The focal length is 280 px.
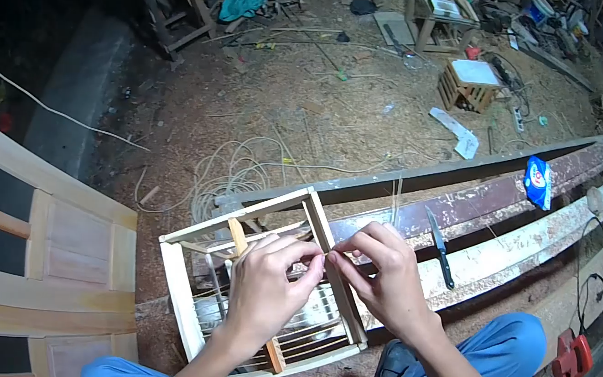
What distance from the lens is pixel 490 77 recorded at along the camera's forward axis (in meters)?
1.221

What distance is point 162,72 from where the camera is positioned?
5.543 ft

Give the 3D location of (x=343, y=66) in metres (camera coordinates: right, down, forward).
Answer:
(0.269, -0.734, 1.587)

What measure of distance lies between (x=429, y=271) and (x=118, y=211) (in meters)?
1.321

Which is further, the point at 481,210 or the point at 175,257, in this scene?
the point at 481,210

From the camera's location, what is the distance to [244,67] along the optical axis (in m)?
1.656

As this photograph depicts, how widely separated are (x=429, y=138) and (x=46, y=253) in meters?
1.807

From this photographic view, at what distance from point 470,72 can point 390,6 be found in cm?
94.6

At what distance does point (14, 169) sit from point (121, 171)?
85.0 cm

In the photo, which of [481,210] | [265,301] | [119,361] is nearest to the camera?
[265,301]

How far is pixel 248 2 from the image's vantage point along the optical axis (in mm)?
1681

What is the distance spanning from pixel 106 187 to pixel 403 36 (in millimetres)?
2204

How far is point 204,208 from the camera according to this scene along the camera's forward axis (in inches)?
51.17

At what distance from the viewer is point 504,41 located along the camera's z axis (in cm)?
158.5

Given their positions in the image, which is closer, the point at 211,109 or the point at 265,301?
the point at 265,301

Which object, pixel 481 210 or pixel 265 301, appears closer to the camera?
pixel 265 301

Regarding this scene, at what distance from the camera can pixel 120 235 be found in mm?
1126

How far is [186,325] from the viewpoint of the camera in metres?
0.306

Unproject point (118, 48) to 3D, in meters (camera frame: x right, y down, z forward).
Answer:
(-1.618, -1.261, 1.891)

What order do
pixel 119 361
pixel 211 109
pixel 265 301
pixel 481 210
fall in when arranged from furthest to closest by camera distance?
pixel 211 109, pixel 481 210, pixel 119 361, pixel 265 301

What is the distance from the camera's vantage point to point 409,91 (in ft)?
4.939

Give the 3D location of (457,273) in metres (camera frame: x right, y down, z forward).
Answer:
(0.415, 0.226, 0.632)

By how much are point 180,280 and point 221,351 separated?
13.3 centimetres
